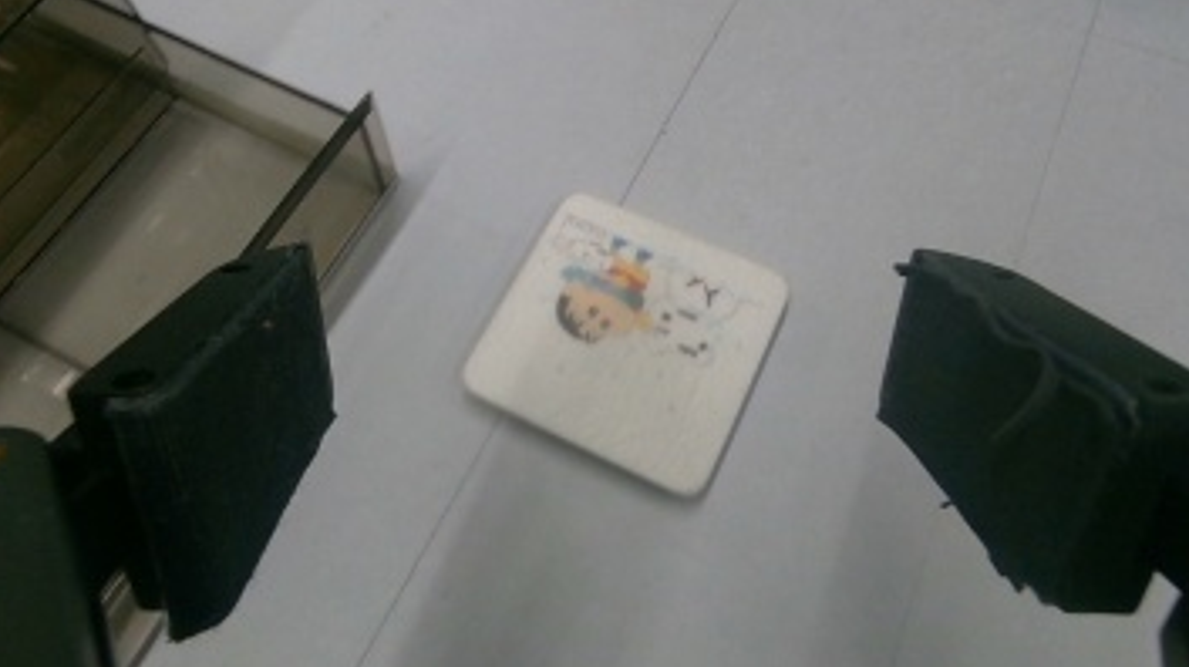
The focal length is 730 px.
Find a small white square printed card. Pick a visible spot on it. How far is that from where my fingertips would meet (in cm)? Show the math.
Where the fingertips would meet: pixel (591, 325), depth ≈ 10.8 cm
Small white square printed card: pixel (624, 345), depth ≈ 16.0 cm
Ahead = object depth - fingertip depth = 16.0 - 10.8 = 5.2 cm
Right of the fingertips ≈ 1.0 cm
Down from the fingertips ≈ 0.2 cm
Total distance = √(ahead² + right² + down²) = √(5.2² + 1.0² + 0.2²) = 5.3 cm
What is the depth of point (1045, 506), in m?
0.073
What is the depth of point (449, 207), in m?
0.182
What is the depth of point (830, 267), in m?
0.174
